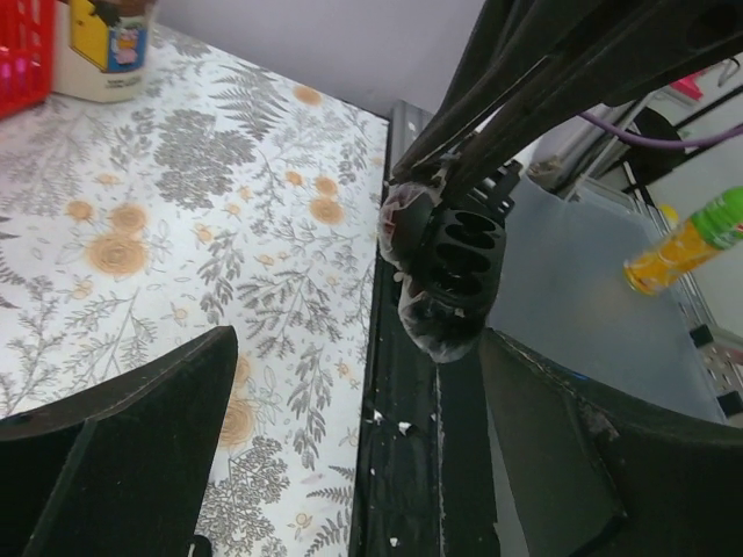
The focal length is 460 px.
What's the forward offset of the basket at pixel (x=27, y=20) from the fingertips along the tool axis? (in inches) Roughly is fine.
13 in
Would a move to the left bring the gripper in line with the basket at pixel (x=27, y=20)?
Yes
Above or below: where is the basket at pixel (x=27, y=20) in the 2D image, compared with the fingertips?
Above
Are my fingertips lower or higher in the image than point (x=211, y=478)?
Higher
